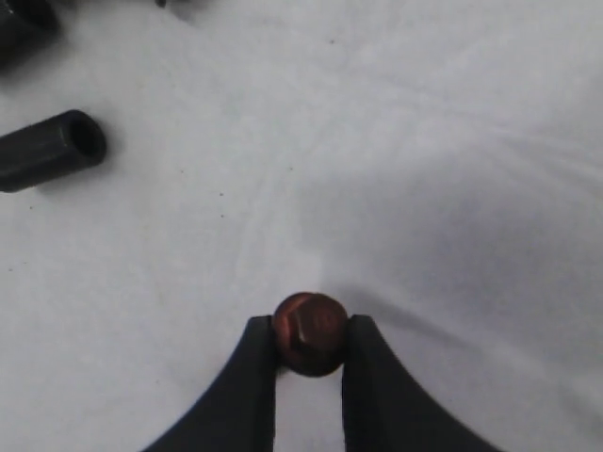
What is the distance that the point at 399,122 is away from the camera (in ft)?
0.44

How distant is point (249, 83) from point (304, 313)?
7.1 cm

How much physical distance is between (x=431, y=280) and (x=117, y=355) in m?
0.12

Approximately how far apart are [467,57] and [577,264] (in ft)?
0.22

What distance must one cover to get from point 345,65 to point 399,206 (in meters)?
0.04

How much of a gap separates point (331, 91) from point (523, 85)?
52mm

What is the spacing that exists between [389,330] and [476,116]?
72 millimetres

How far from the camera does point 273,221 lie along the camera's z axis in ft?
0.48

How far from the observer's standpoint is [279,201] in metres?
0.15

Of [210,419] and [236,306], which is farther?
[236,306]

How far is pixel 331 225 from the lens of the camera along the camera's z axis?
0.14 m

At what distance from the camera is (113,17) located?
0.14 meters

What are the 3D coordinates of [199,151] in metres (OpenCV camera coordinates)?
(-0.035, -0.017, 0.146)

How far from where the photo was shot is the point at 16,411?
186 millimetres

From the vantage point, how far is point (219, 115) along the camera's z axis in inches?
5.60

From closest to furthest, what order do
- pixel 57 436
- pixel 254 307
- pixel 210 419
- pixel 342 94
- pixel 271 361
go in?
1. pixel 210 419
2. pixel 271 361
3. pixel 342 94
4. pixel 254 307
5. pixel 57 436

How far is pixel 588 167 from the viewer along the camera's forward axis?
0.13 metres

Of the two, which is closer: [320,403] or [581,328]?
[581,328]

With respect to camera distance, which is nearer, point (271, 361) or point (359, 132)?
point (271, 361)

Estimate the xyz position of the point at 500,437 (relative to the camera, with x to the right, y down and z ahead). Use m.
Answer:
(0.063, 0.076, 0.152)

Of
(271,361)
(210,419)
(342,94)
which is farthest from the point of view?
(342,94)

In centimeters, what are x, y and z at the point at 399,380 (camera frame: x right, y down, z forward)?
(1.6, 3.2, 8.4)

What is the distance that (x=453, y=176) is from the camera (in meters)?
0.14
